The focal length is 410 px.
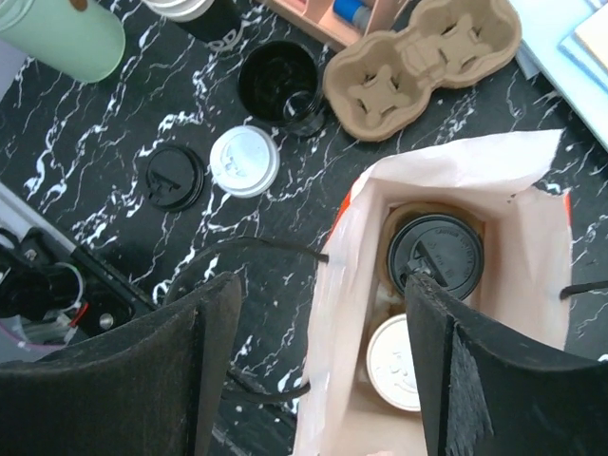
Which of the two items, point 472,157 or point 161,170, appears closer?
point 472,157

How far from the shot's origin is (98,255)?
1.931 ft

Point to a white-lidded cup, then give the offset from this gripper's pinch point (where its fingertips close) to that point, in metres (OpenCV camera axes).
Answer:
(395, 351), offset (0.080, 0.095, 0.226)

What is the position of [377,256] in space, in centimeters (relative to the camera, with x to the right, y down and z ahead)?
(7.3, 2.8, 39.9)

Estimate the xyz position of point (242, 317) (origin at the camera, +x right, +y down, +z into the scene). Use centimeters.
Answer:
(-7.6, 11.4, 53.1)

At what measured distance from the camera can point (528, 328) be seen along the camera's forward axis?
273mm

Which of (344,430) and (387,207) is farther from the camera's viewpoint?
(387,207)

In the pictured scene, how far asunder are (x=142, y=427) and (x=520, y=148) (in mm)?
232

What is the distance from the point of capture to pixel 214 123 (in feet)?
1.816

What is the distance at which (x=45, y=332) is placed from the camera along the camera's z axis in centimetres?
59.1

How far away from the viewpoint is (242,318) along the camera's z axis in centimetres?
53.1

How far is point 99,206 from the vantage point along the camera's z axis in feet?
1.942

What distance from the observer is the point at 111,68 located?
59.3 centimetres

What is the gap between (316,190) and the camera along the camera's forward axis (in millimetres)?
514

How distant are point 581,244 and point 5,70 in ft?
2.709

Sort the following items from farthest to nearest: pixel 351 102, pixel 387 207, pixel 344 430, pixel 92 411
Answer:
pixel 351 102, pixel 387 207, pixel 344 430, pixel 92 411

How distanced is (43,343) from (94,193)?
22.1 cm

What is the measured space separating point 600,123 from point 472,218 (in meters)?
0.173
